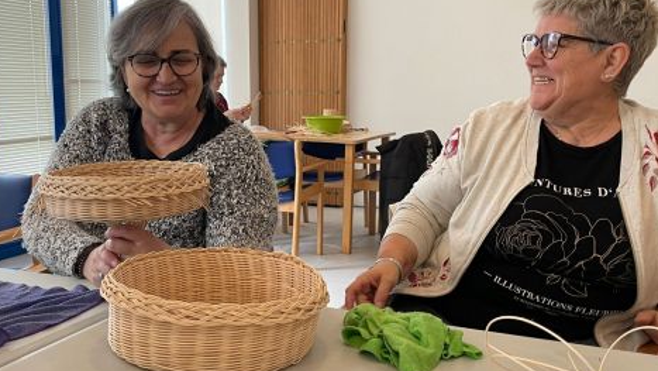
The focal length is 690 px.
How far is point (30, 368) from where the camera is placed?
86cm

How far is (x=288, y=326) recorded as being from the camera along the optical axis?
2.76ft

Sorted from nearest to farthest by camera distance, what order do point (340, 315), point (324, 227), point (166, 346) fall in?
point (166, 346) → point (340, 315) → point (324, 227)

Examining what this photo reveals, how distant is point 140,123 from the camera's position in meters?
1.67

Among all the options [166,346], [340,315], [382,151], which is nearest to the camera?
[166,346]

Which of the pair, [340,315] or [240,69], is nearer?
[340,315]

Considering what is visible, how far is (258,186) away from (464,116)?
432cm

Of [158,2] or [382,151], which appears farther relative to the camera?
[382,151]

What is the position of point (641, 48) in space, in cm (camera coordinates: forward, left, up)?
(154, -68, 30)

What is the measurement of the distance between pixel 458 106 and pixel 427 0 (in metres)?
0.87

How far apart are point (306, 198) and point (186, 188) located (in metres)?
3.27

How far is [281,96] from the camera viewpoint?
6.01 m

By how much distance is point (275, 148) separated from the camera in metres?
4.32

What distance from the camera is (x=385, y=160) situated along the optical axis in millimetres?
3428

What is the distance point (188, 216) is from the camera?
1.54 m

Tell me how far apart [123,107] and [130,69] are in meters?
0.16

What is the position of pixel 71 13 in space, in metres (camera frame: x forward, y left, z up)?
(4.74, 1.78, 1.19)

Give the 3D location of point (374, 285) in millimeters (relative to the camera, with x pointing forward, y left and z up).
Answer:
(1414, -92, -204)

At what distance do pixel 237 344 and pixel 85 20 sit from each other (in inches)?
180

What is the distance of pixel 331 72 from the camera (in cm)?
586

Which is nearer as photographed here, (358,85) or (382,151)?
(382,151)

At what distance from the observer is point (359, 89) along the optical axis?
5.90 metres

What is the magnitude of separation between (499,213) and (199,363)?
84 cm
